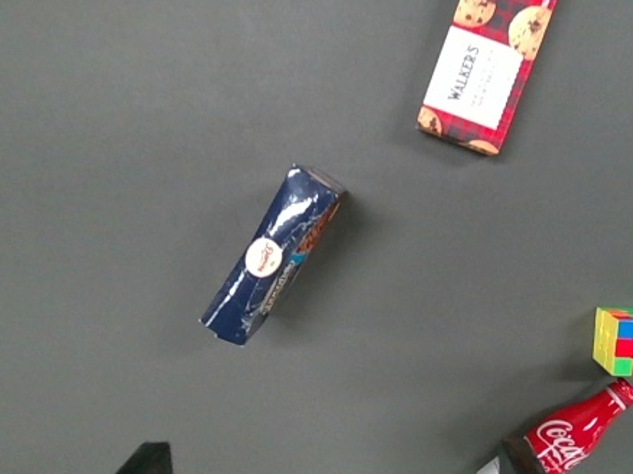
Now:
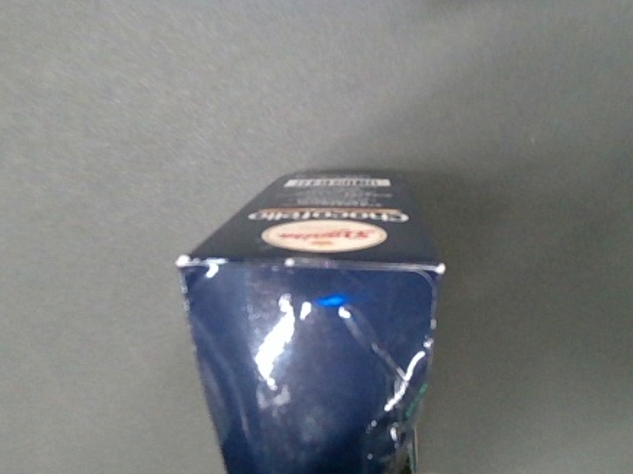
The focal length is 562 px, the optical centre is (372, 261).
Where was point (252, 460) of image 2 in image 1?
on the gripper
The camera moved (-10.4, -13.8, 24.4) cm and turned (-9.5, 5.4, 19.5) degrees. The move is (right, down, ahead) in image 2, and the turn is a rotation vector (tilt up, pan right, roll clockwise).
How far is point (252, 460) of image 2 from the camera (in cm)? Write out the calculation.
In image 1: it moves with the camera, so can't triangulate
Depth by eye: about 8.8 cm
